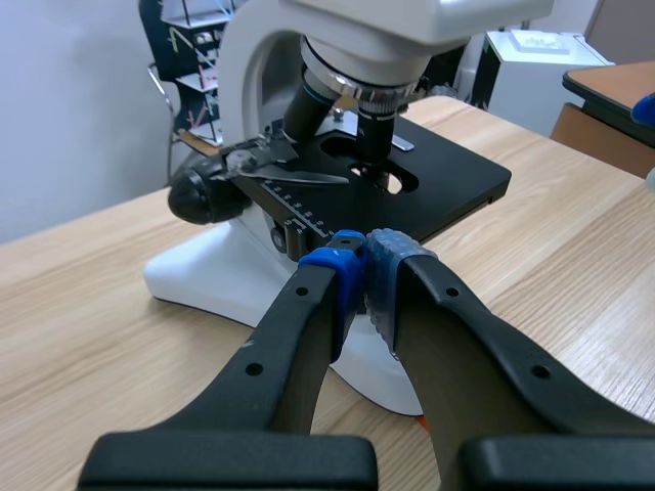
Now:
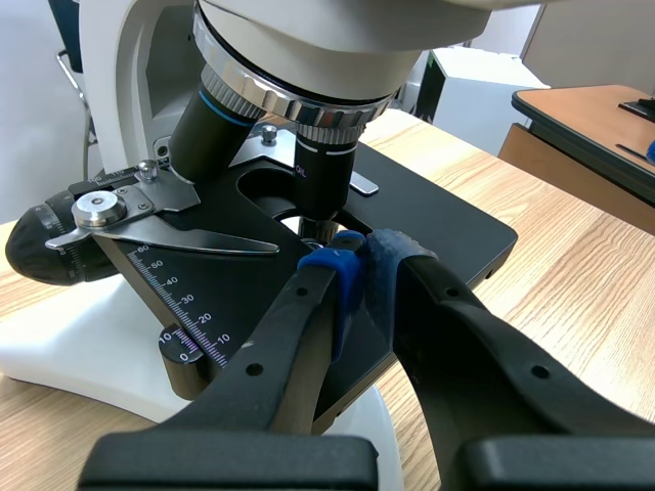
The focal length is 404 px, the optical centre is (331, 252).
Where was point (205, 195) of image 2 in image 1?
[300, 153]
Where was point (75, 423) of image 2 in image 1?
[201, 329]
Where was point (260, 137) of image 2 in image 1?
[332, 117]
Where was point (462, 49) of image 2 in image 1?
[519, 32]
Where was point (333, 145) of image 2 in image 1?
[380, 114]
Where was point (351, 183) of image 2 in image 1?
[393, 142]
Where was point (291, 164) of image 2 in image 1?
[354, 133]
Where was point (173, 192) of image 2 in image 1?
[281, 151]
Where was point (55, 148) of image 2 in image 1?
[144, 148]
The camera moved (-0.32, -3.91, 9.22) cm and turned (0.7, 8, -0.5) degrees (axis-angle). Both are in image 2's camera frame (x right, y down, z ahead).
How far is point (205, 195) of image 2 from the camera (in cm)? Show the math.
In image 1: (300, 153)
Lens distortion: small
With the camera's turn undone = (300, 153) rotated by (-0.7, -8, 0.5) degrees = (243, 156)
Shift in y = 156 − 195 = -39 px
Pixels from centre = 156 − 252 = -96 px
Depth = (focal length × move down − pixels from centre × move ahead) ÷ shift = (404 × (-3.91) − (-96) × 9.22) ÷ (-39) = (-1579.64 − (-885.12)) ÷ (-39) = -694.52 ÷ (-39) = 17.8 cm
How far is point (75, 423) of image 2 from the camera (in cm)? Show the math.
In image 1: (201, 329)
Lens distortion: small
With the camera's turn undone = (201, 329) rotated by (-0.7, -8, 0.5) degrees = (134, 337)
Shift in y = 337 − 423 = -86 px
Pixels from centre = 337 − 252 = 85 px
Depth = (focal length × move down − pixels from centre × move ahead) ÷ shift = (404 × (-3.91) − 85 × 9.22) ÷ (-86) = (-1579.64 − 783.7) ÷ (-86) = -2363.34 ÷ (-86) = 27.5 cm
